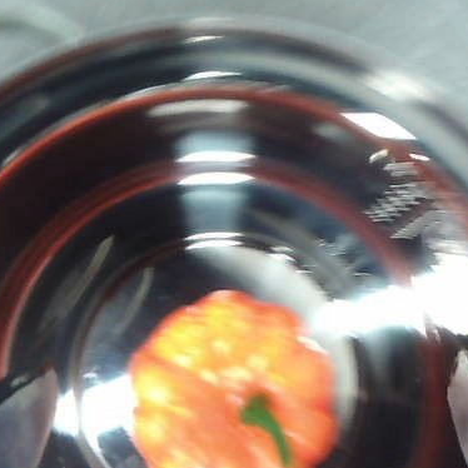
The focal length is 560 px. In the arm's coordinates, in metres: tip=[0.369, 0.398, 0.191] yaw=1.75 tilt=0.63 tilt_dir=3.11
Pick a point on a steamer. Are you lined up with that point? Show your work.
Steamer: at (222, 54)
Spot straight below the gripper: (225, 382)
Offset right in the picture ≈ -0.006 m
Offset up in the picture ≈ 0.116 m
Picture right, in the arm's axes = (cos(yaw), sin(yaw)) = (cos(1.75), sin(1.75)) = (-0.178, 0.984)
Picture up, in the arm's axes = (-sin(yaw), cos(yaw)) = (-0.984, -0.178)
Move = offset right × picture right + offset up × picture up = -0.006 × (-0.178, 0.984) + 0.116 × (-0.984, -0.178) = (-0.113, -0.027) m
Goal = tip + move = (0.369, 0.398) + (-0.113, -0.027) = (0.256, 0.371) m
Distance to move = √((-0.113)² + (-0.027)²) = 0.116 m
Lined up (within 0.02 m)? 0.116 ≥ 0.02, so no
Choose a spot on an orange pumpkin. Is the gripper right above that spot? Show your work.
Orange pumpkin: at (235, 398)
Spot straight below the gripper: (225, 382)
Offset right in the picture ≈ 0.003 m
Offset up in the picture ≈ -0.006 m
Picture right, in the arm's axes = (cos(yaw), sin(yaw)) = (cos(1.75), sin(1.75)) = (-0.178, 0.984)
Picture up, in the arm's axes = (-sin(yaw), cos(yaw)) = (-0.984, -0.178)
Move = offset right × picture right + offset up × picture up = 0.003 × (-0.178, 0.984) + (-0.006) × (-0.984, -0.178) = (0.005, 0.004) m
Goal = tip + move = (0.369, 0.398) + (0.005, 0.004) = (0.374, 0.402) m
Distance to move = √(0.005² + 0.004²) = 0.006 m
Lined up (within 0.02 m)? 0.006 < 0.02, so yes
